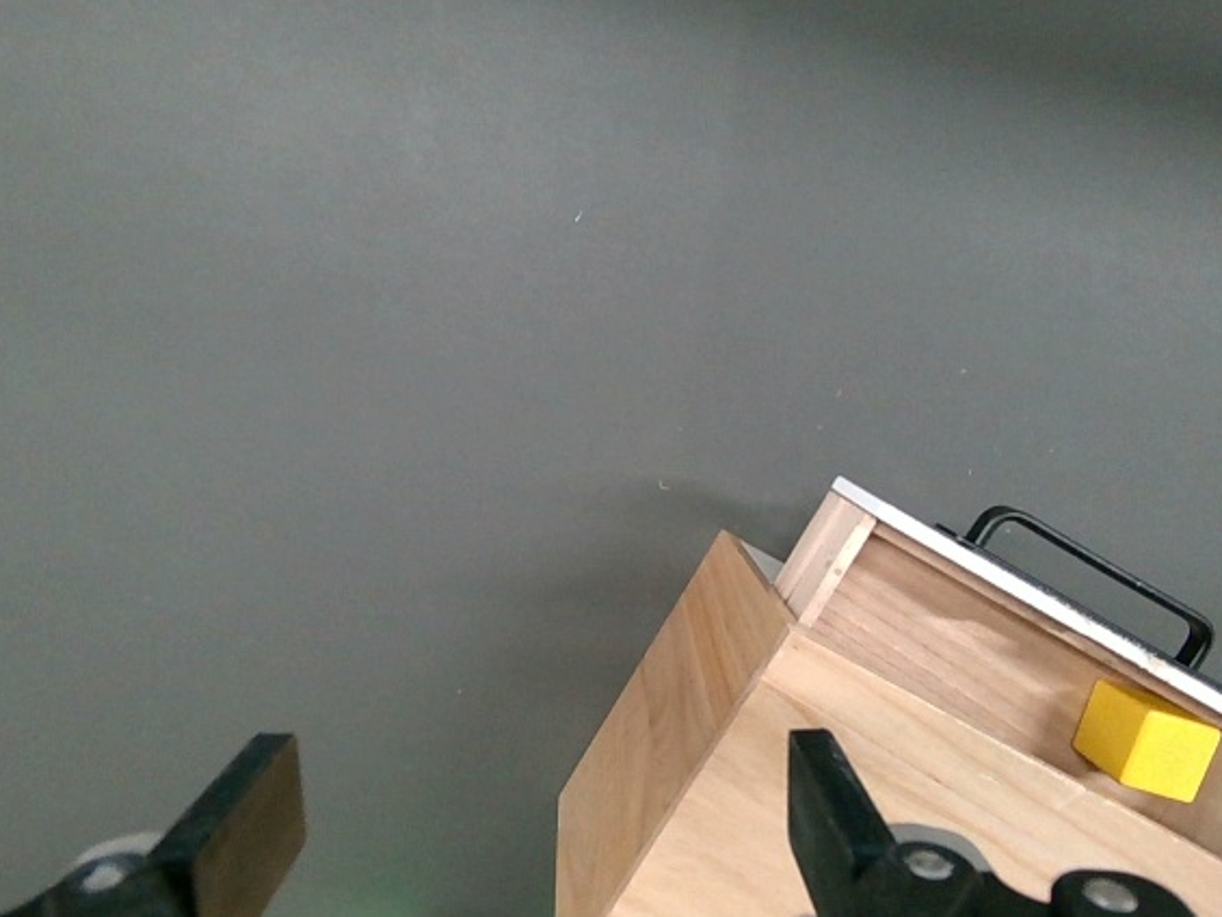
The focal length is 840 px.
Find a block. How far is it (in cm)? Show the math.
Position in the image: (1147, 738)
Opposite edges: (1125, 785), (1163, 701)
Size in the image = √((1163 - 1125)² + (785 - 701)²) = 92 px
Real size ≈ 5.5 cm
Distance from the camera = focal length · real size / size in the image = 840 · 5.5 / 92 = 50.2 cm
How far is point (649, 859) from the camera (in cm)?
45.3
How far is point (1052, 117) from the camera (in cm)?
58.7
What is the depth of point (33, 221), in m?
0.58
